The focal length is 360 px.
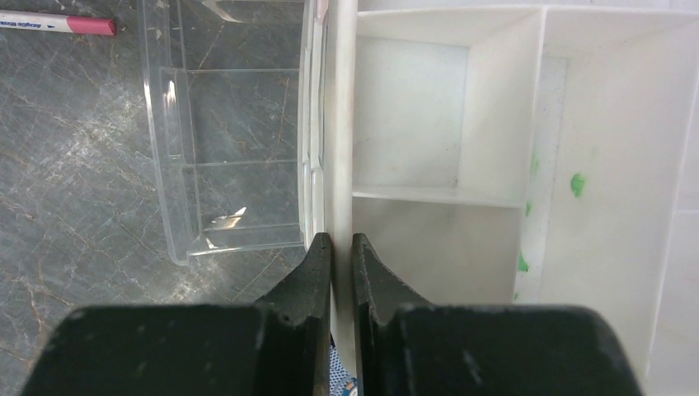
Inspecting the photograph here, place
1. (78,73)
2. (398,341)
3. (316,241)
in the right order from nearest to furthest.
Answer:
(398,341) < (316,241) < (78,73)

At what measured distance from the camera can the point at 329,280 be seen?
0.304 feet

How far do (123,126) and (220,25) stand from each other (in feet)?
0.407

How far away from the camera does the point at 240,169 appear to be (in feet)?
1.105

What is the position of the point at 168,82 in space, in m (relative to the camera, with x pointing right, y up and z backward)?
(-0.159, 0.104, -0.314)

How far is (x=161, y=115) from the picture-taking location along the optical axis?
1.040 feet

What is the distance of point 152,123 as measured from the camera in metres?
0.316

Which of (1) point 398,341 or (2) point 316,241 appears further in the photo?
(2) point 316,241

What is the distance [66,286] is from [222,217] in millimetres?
152

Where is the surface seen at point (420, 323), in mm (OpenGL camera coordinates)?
(7, -11, -33)

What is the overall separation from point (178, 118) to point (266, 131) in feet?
0.257

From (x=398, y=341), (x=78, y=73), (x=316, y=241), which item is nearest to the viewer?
(x=398, y=341)

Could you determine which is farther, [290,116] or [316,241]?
[290,116]

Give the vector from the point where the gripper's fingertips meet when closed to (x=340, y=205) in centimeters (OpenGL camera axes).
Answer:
(-0.1, 1.4, 1.9)

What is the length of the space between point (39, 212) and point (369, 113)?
30.5 centimetres

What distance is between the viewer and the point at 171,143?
1.056 ft

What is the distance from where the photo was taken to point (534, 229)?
0.806ft

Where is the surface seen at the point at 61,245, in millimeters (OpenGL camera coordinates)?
(-256, -41, -316)

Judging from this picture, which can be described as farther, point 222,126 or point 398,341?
point 222,126

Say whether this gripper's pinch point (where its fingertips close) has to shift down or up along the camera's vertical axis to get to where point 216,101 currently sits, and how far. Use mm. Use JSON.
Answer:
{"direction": "up", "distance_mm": 106}

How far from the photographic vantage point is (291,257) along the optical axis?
0.359m

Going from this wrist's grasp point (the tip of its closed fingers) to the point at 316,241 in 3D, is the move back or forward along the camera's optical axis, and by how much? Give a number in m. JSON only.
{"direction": "back", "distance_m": 0.021}

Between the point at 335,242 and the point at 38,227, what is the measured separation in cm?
32.3

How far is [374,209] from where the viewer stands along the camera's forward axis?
21.0 centimetres

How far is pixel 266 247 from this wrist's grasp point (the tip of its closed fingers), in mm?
220

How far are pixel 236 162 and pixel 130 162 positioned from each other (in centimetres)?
9.1

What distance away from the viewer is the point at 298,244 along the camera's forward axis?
1.176ft
